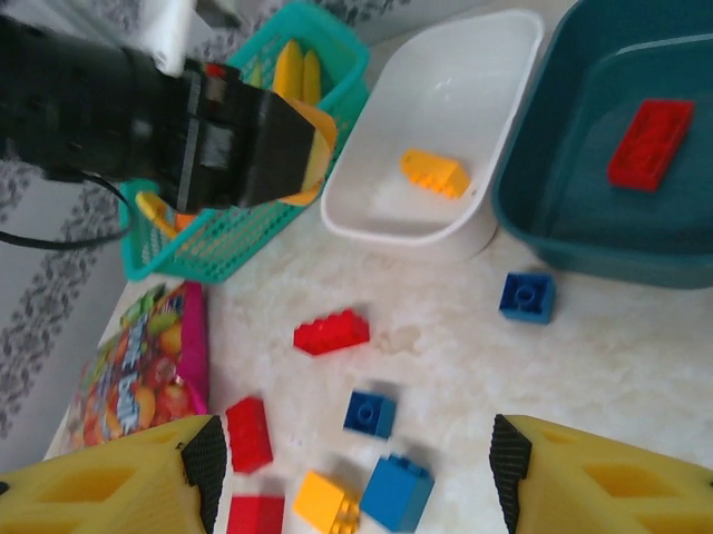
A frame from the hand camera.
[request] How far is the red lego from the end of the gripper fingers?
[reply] 13 inches
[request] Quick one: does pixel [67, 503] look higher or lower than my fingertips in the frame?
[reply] lower
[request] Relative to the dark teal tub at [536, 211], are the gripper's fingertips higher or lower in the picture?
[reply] lower
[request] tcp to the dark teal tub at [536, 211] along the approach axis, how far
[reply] 11 inches
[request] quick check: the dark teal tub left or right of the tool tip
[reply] right
